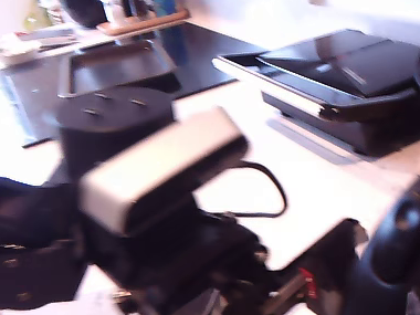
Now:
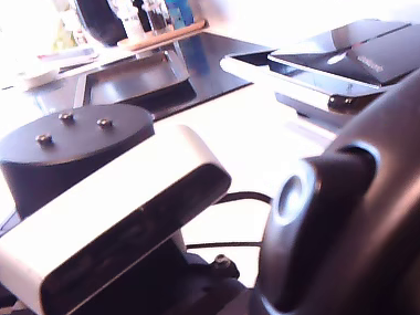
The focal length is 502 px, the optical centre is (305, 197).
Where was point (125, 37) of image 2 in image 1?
[105, 20]
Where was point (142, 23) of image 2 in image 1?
[123, 9]
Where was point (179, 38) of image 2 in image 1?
[160, 26]
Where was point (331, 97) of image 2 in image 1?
[322, 106]
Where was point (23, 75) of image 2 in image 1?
[2, 52]
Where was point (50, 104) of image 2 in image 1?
[32, 84]
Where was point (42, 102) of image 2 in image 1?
[23, 82]
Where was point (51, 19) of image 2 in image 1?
out of view
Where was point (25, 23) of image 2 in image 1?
out of view
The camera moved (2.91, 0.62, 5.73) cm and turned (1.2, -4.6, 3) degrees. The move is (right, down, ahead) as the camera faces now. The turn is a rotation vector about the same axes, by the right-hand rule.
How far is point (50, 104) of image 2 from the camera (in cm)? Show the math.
Same point in image 1: (32, 84)
Lens distortion: small
Without the rotation = (32, 84) rotated by (-1.2, 4.6, -3) degrees = (78, 112)
Shift in x = 78 - 50 = 28 px
Pixels from centre = 78 - 305 = -227 px
Depth = (focal length * move right - pixels from centre * move ahead) / shift = (502 * 2.91 - (-227) * 5.73) / 28 = (1460.82 - (-1300.71)) / 28 = 2761.53 / 28 = 98.6 cm
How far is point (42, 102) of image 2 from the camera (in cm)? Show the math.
Same point in image 1: (23, 82)
Lens distortion: small
Without the rotation = (23, 82) rotated by (-1.2, 4.6, -3) degrees = (70, 111)
Shift in x = 70 - 42 = 28 px
Pixels from centre = 70 - 305 = -235 px
Depth = (focal length * move right - pixels from centre * move ahead) / shift = (502 * 2.91 - (-235) * 5.73) / 28 = (1460.82 - (-1346.55)) / 28 = 2807.37 / 28 = 100.3 cm
